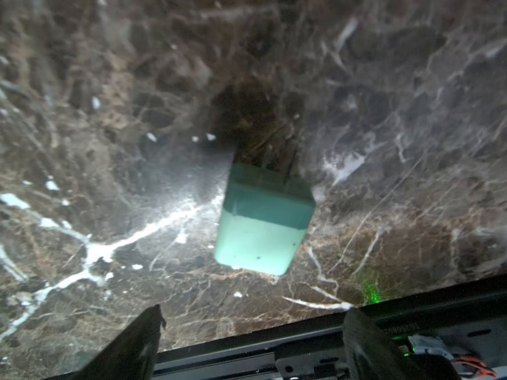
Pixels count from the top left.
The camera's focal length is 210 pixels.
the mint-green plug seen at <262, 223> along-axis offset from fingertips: 2cm.
